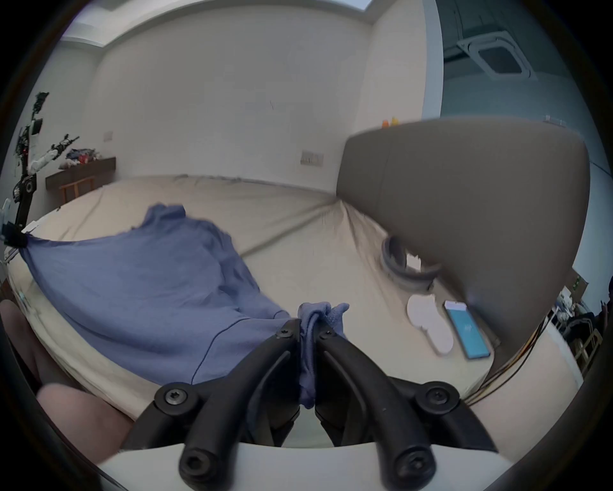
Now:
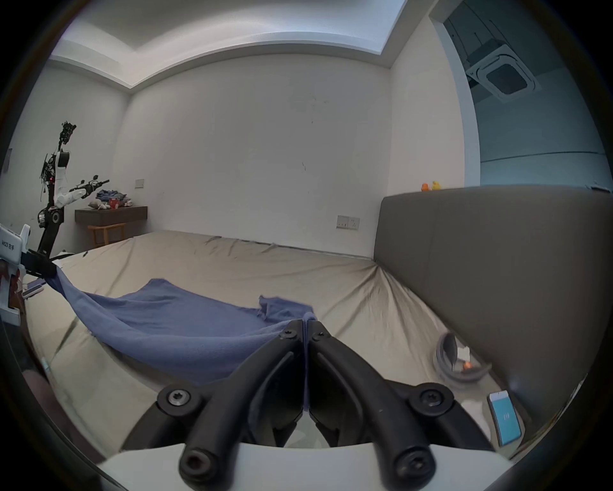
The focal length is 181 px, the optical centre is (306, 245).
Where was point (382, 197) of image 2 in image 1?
[347, 136]
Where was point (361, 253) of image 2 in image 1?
[324, 188]
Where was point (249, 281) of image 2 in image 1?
[210, 202]
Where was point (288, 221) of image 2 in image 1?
[253, 156]
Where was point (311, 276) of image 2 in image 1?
[270, 199]
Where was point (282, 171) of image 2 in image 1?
[248, 108]
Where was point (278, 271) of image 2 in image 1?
[239, 195]
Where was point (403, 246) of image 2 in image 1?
[362, 176]
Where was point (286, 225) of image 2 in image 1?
[251, 160]
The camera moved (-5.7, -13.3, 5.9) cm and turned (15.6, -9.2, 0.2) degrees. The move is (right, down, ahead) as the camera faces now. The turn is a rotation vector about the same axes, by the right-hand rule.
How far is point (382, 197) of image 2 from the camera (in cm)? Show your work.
Match in image 1: (347, 136)
Lens distortion: too large to triangulate
Depth: about 132.1 cm
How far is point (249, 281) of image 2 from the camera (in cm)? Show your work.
Match in image 1: (210, 202)
Lens distortion: too large to triangulate
Depth: about 73.5 cm
